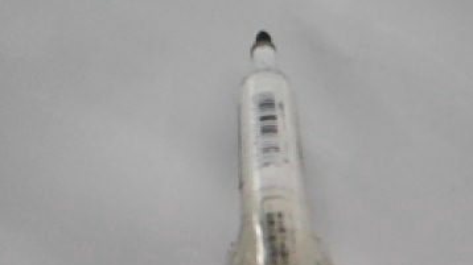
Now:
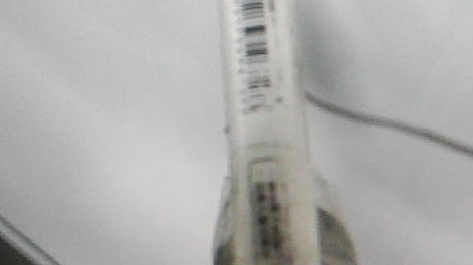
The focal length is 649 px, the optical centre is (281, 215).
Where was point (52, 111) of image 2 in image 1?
out of view
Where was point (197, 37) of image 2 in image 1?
[26, 242]
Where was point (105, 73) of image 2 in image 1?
out of view
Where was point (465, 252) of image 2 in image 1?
out of view
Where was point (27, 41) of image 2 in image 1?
out of view
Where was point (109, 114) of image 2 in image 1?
out of view
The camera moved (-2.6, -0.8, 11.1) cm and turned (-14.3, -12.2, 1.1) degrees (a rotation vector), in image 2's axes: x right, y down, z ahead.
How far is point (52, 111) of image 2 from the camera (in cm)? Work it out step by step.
Match in image 1: out of view, so can't triangulate
Depth by eye ~ 28.6 cm
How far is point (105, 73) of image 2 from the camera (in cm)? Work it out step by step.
Match in image 1: out of view, so can't triangulate
Depth by eye ~ 24.9 cm
